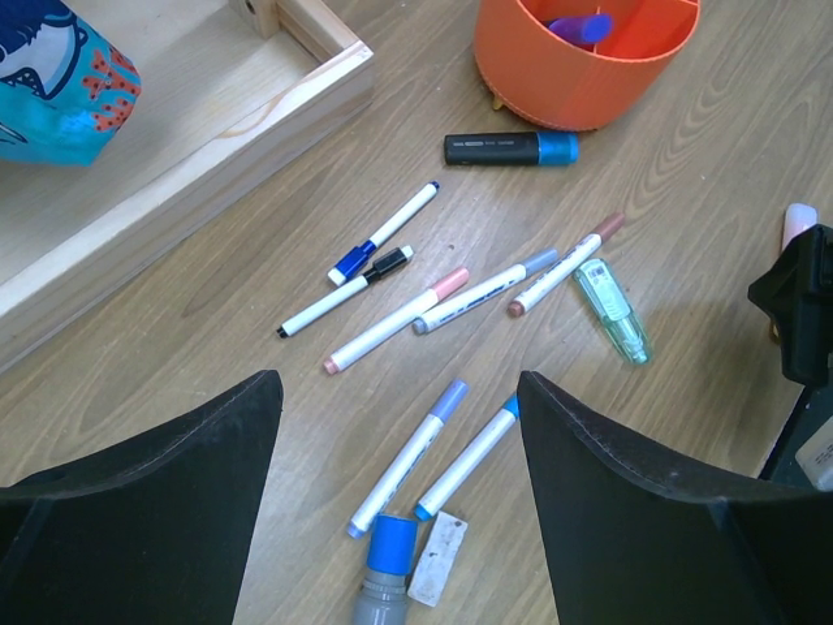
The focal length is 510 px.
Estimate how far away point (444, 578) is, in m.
0.32
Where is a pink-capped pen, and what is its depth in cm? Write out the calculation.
Location: (437, 292)
Endpoints: (327, 369), (468, 271)
Size in the image = sqrt((468 - 327)**2 + (369 - 271)**2) = 172 px
Actual size ~ 12.3 cm
Depth = focal length * actual size / size in the image = 510 * 12.3 / 172 = 36.5 cm
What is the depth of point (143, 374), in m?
0.34
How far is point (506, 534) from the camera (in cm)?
34.1
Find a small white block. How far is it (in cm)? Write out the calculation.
Location: (437, 556)
Endpoints: (421, 553), (452, 565)
Size in the image = sqrt((452 - 421)**2 + (565 - 553)**2) = 33 px
Actual size ~ 2.1 cm
Depth = focal length * actual size / size in the image = 510 * 2.1 / 33 = 32.5 cm
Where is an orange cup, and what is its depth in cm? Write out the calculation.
Location: (562, 85)
Endpoints: (478, 65), (665, 65)
Size in the image = 665 - 478 = 187 px
Actual size ~ 13.3 cm
Depth = focal length * actual size / size in the image = 510 * 13.3 / 187 = 36.3 cm
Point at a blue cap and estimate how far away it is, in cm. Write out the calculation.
Location: (395, 534)
Endpoints: (386, 573), (398, 517)
Size in the image = sqrt((398 - 386)**2 + (573 - 517)**2) = 57 px
Actual size ~ 3.2 cm
Depth = focal length * actual size / size in the image = 510 * 3.2 / 57 = 28.6 cm
